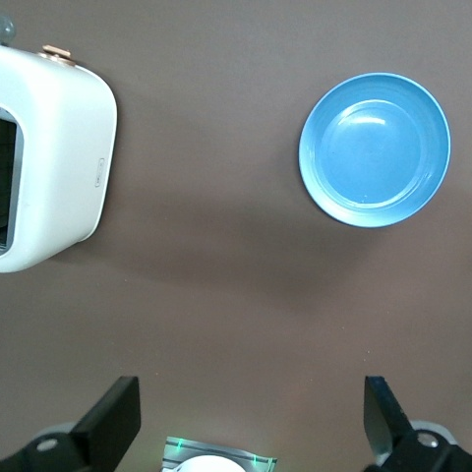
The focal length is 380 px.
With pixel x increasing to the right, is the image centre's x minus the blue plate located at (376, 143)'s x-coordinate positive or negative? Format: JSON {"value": "negative"}
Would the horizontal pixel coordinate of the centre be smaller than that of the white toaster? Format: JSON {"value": "no"}
